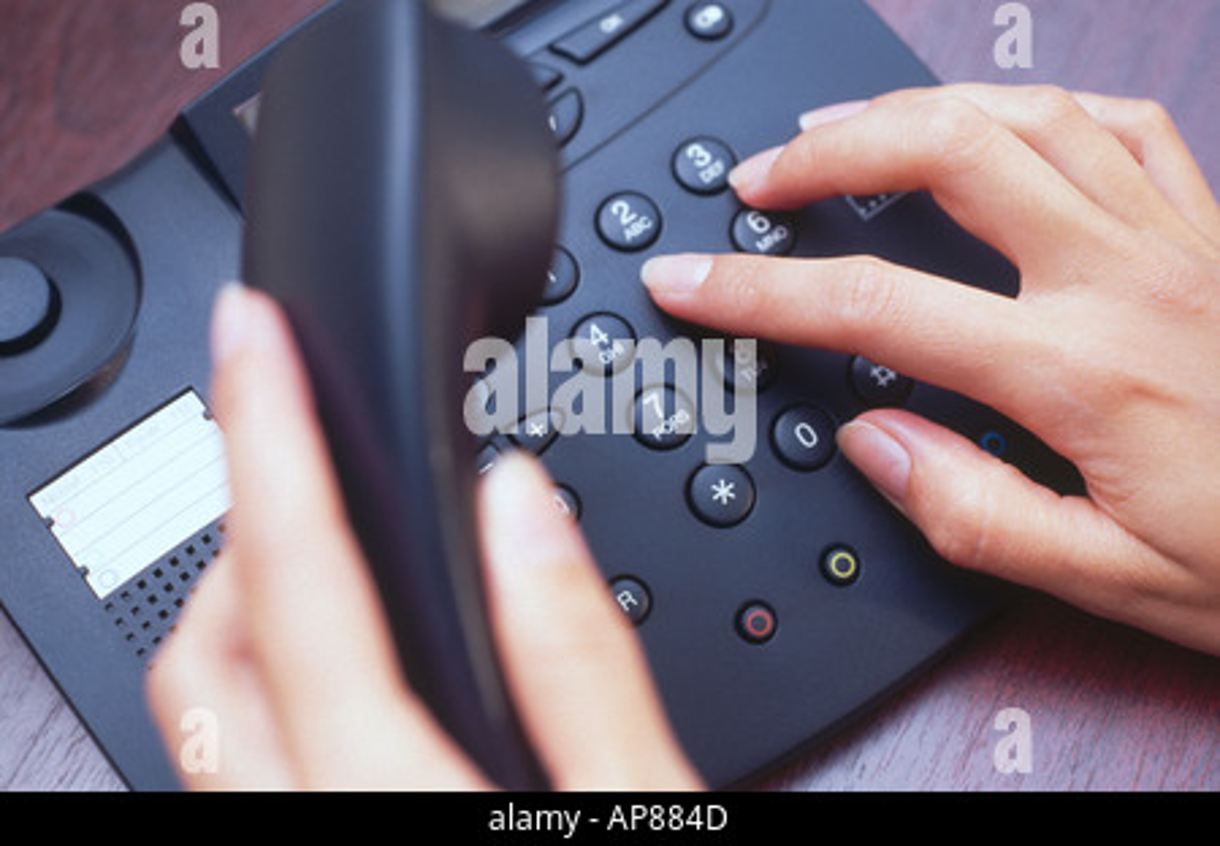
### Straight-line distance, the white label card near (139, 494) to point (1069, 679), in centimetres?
About 25 cm apart.

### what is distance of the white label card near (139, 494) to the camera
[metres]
0.45 m, roughly.

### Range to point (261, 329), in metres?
I'd say 0.35 m.

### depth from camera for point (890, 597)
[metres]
Point (890, 597) sits about 0.46 m away.

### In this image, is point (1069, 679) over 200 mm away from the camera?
yes

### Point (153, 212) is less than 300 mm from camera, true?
no

